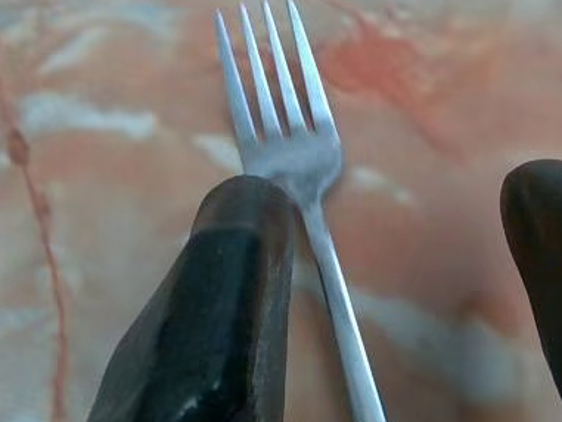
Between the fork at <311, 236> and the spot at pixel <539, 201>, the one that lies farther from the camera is the fork at <311, 236>.
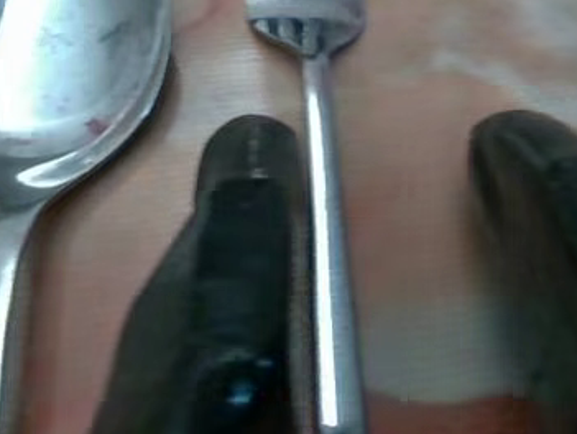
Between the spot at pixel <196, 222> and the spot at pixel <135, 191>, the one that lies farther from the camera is the spot at pixel <135, 191>.
